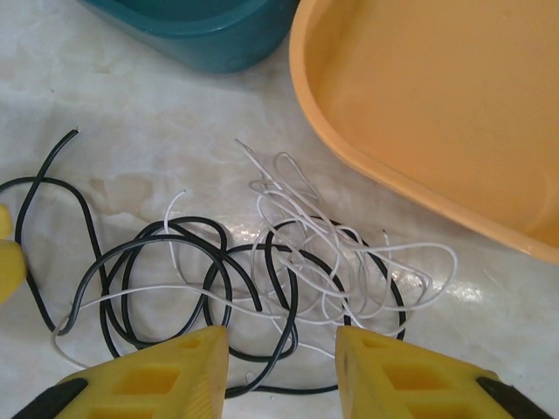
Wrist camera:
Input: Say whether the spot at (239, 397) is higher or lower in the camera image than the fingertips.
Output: lower
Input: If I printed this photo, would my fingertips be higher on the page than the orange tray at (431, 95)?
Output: no
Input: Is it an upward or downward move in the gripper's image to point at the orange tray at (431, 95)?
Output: up
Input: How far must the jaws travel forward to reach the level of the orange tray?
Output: 12.4 cm
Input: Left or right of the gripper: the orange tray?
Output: right
